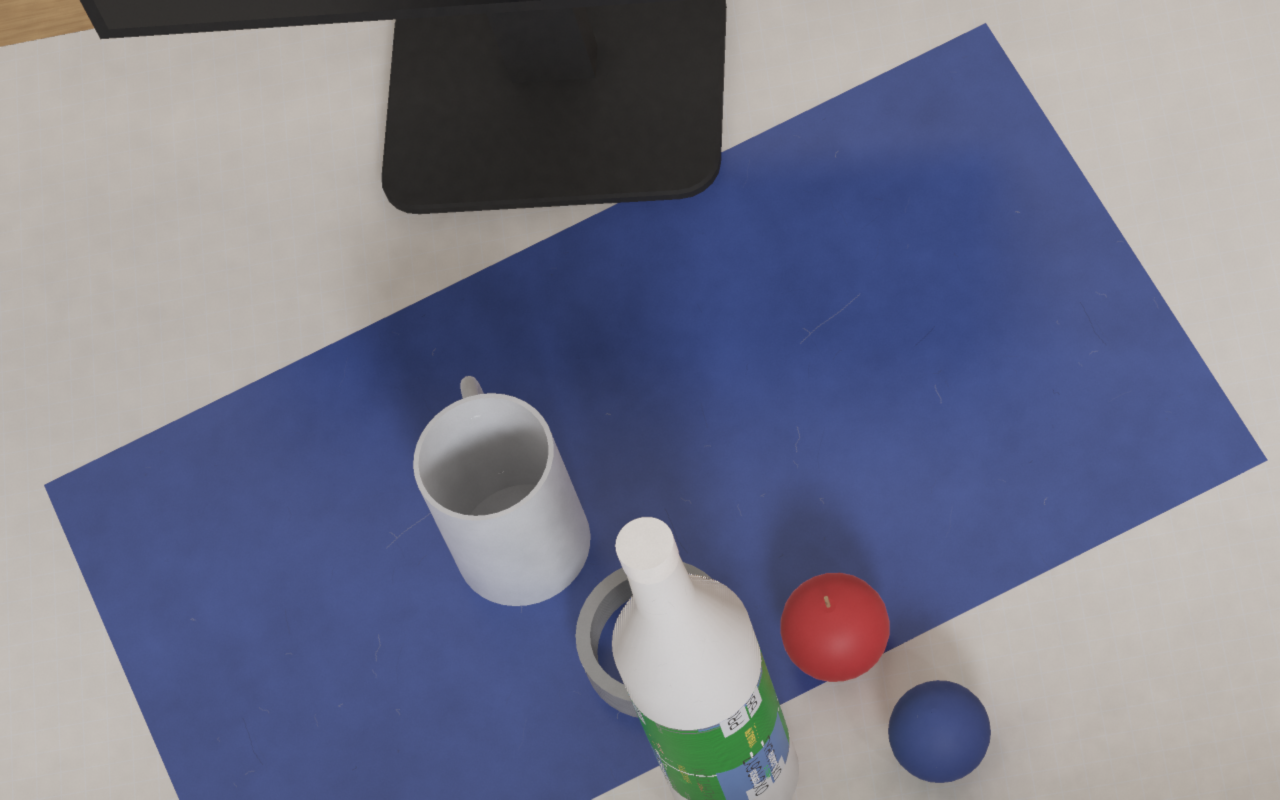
- the mug near (492, 476) range from camera: 228 cm
- estimated depth of the spot at (392, 37): 248 cm
- the spot at (853, 617) ↔ the bottle near (698, 677) distance: 19 cm
- camera range to the bottle near (698, 677): 199 cm
- distance the mug near (492, 476) to the ball near (939, 731): 34 cm
- distance between the spot at (1123, 533) and the spot at (720, 707): 32 cm
